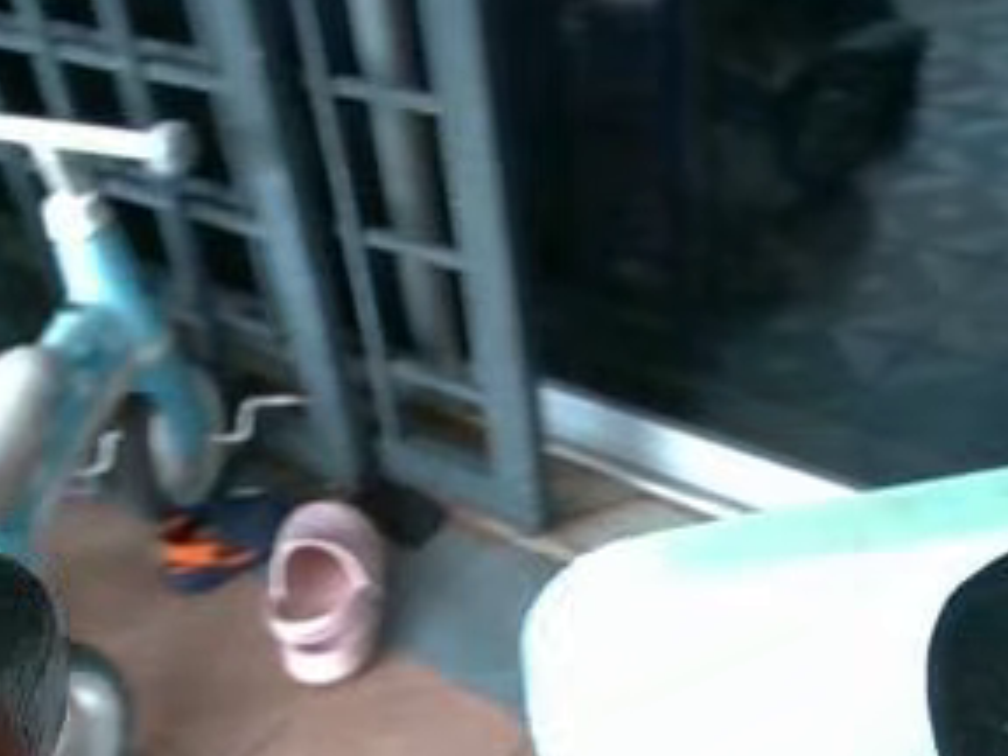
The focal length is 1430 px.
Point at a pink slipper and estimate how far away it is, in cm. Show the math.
Location: (323, 579)
Opposite edges: (325, 502), (325, 684)
Span in the image = 684 - 502 = 182 px
True span ≈ 16.5 cm
Distance from the camera = focal length × true span / span in the image = 1430 × 16.5 / 182 = 129.6 cm
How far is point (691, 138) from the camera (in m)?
1.111
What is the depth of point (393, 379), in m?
1.279
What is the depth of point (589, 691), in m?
0.352
